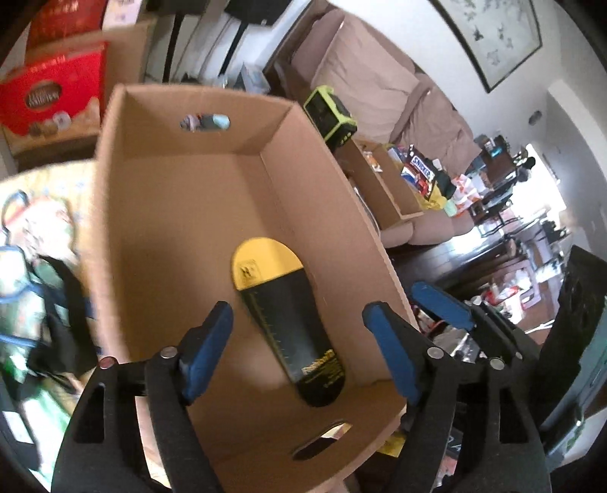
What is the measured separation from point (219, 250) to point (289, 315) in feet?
0.35

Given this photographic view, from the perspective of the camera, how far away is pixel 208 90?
212mm

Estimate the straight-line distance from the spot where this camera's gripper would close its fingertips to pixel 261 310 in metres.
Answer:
0.13

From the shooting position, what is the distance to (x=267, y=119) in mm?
294

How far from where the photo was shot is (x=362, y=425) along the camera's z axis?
0.521ft

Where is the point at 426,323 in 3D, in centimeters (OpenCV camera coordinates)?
(68.5, 43.3, 109.8)

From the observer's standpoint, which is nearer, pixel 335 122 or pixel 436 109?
pixel 335 122

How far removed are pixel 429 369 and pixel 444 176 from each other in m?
1.46

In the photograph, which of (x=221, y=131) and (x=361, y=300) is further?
(x=221, y=131)

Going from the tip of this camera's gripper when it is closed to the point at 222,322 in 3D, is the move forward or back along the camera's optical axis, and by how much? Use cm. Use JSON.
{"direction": "back", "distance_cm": 3.0}

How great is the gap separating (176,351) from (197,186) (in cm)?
24.7

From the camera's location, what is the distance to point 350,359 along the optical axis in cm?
26.8

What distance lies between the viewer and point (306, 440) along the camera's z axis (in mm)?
167

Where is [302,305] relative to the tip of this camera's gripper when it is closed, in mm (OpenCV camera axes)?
(1, 38, 140)

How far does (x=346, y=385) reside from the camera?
0.838ft

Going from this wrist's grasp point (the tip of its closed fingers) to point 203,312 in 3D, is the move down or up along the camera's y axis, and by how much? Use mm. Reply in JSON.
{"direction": "down", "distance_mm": 33}

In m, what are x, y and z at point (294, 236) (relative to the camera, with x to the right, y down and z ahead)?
(-0.009, -0.011, 0.318)

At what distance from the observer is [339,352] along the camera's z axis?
0.27m

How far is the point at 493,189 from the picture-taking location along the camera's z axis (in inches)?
81.87

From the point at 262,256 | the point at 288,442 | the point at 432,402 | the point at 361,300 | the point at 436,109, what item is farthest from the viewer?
the point at 436,109

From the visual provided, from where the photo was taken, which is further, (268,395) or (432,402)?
(268,395)

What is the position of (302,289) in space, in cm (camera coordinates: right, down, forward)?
(0.1, 5.5, 27.8)

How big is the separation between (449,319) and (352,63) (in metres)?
0.87

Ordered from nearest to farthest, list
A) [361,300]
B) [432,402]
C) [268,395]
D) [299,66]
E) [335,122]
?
[432,402] < [268,395] < [361,300] < [335,122] < [299,66]

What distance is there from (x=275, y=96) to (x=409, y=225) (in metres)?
0.77

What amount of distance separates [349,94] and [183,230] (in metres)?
0.79

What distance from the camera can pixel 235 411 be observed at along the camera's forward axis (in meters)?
0.18
